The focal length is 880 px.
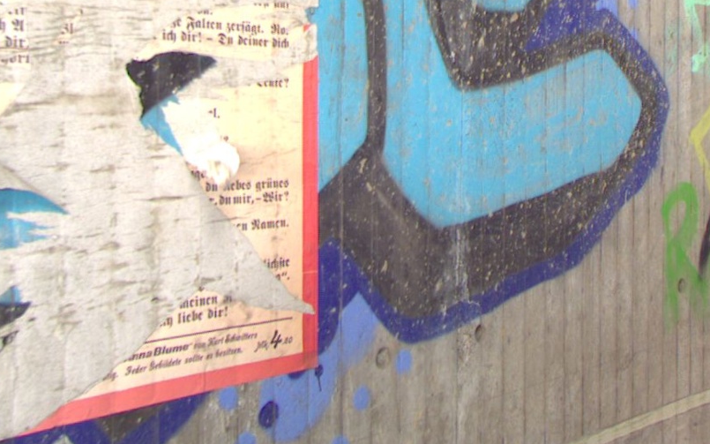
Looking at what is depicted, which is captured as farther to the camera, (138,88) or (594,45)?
(594,45)

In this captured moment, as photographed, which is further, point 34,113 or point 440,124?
point 440,124

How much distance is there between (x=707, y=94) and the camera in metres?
2.92

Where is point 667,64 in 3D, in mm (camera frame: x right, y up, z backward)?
(1005, 486, -2759)

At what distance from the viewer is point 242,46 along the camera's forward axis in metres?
1.58

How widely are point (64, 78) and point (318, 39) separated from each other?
0.47 meters

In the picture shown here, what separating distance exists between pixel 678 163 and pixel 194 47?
5.87 ft

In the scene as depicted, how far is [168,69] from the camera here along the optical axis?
4.71 feet

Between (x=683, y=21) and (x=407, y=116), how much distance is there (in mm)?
1367

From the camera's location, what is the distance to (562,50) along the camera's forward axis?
2.36 metres

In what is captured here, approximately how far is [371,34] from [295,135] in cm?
26

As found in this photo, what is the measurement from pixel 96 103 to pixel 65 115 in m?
0.25

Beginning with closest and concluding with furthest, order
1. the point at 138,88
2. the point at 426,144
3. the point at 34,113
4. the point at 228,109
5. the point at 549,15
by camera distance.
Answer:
the point at 34,113 < the point at 138,88 < the point at 228,109 < the point at 426,144 < the point at 549,15

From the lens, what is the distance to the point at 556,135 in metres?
2.40

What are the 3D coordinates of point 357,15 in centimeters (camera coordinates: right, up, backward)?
(1, 45, -196)

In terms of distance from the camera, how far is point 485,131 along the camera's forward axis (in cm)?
220

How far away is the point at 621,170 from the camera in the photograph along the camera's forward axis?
2546 mm

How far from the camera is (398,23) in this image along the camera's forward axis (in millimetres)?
1835

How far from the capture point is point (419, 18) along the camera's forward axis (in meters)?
1.92

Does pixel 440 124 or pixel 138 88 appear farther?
pixel 440 124

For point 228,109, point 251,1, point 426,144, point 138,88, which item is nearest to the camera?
point 138,88

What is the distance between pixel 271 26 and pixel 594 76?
4.13 feet

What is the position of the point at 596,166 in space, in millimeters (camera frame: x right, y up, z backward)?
(700, 157, -2514)
